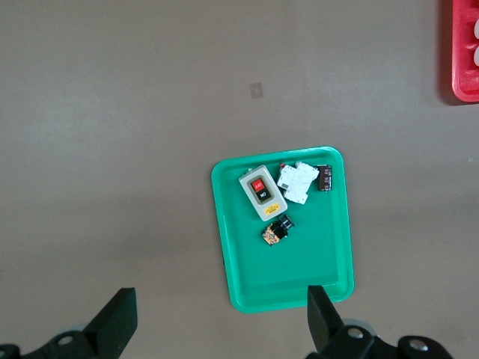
How much further along its pointing direction must the tool tip go to reach the level of the red button, in cm? ~39.1 cm
Tell me the sideways offset of the red button relative to the end effector. Report lengths in cm. right: 4.1 cm
